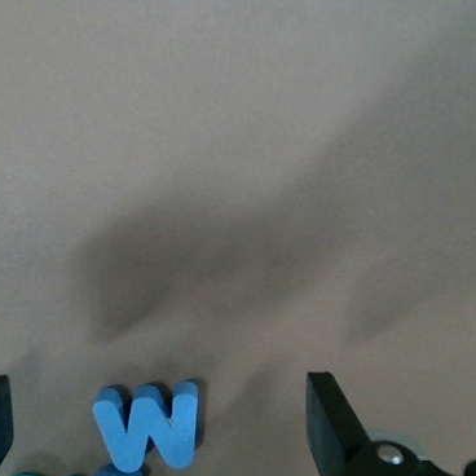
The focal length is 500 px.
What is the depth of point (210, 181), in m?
0.172
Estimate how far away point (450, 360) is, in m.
0.182
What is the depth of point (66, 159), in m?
0.173
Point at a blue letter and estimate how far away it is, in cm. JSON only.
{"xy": [126, 439], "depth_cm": 18.2}
